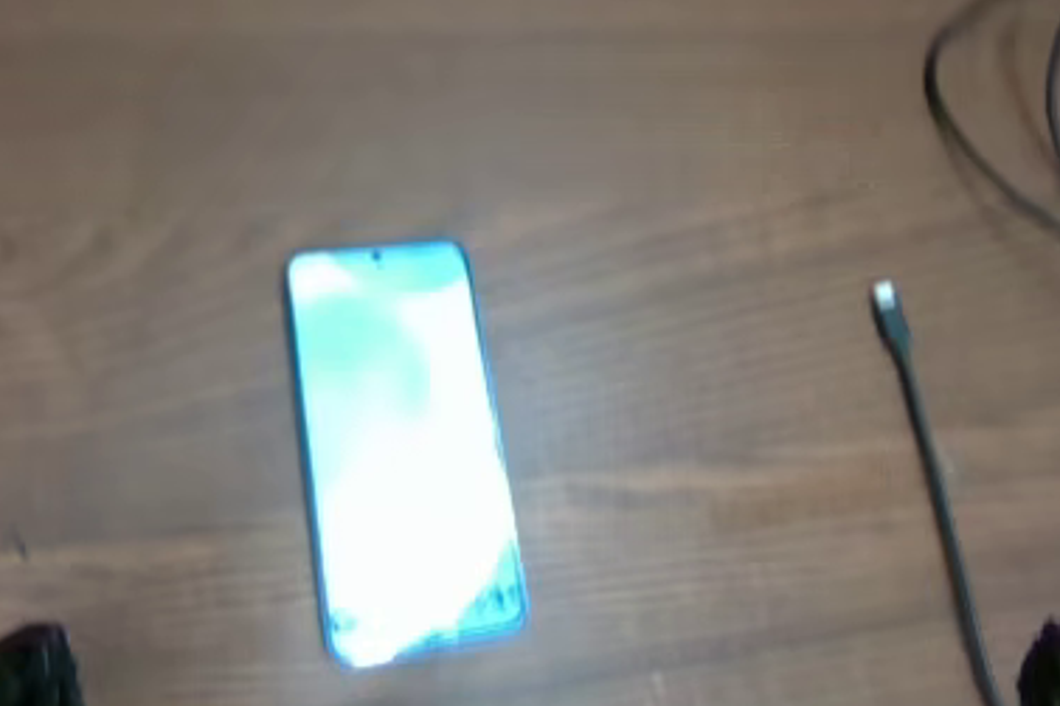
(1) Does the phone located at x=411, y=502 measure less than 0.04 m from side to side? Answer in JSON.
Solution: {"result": false}
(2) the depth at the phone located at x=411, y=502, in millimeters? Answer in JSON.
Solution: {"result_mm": 351}
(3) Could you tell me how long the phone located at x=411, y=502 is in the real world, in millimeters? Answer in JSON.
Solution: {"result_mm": 159}
